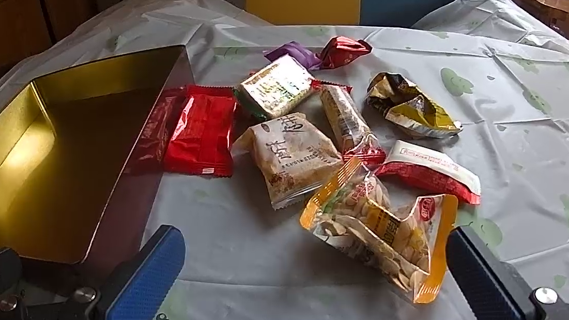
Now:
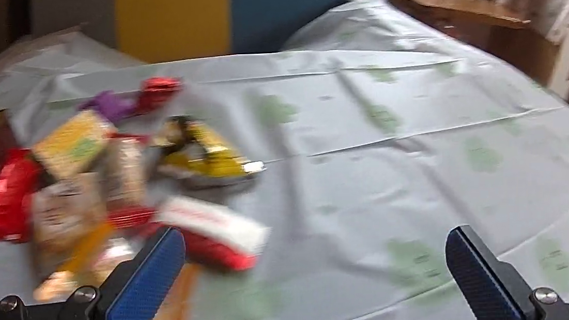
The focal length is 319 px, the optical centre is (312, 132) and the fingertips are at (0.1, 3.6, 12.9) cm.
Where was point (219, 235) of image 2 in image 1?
[455, 175]
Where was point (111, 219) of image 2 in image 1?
[353, 156]
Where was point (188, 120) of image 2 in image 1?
[400, 77]
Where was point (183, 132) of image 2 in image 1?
[392, 87]
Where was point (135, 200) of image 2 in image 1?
[368, 141]
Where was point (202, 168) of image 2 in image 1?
[428, 119]
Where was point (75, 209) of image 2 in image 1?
[301, 145]
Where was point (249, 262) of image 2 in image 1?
[477, 200]
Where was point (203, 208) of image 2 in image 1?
[432, 153]
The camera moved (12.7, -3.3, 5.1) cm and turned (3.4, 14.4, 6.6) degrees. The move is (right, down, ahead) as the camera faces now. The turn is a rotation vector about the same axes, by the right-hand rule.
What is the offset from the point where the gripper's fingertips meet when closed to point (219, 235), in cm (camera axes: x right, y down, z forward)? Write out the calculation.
Same point in image 1: (455, 175)
Lens distortion: too large to triangulate
Estimated depth: about 21.1 cm
Right of the camera: about -6.6 cm
Down from the camera: about 7.4 cm
Offset = (right, down, depth) - fingertips = (-6.6, 7.4, 21.1) - (0.1, 3.6, 12.9) = (-6.7, 3.8, 8.2) cm
Between the fingers? no
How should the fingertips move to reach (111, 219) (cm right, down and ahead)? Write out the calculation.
Same point in image 1: (353, 156)
Lens distortion: too large to triangulate
Estimated depth: about 20.5 cm
Right of the camera: about -15.6 cm
Down from the camera: about 6.8 cm
Offset = (right, down, depth) - fingertips = (-15.6, 6.8, 20.5) - (0.1, 3.6, 12.9) = (-15.7, 3.2, 7.6) cm
Between the fingers? no
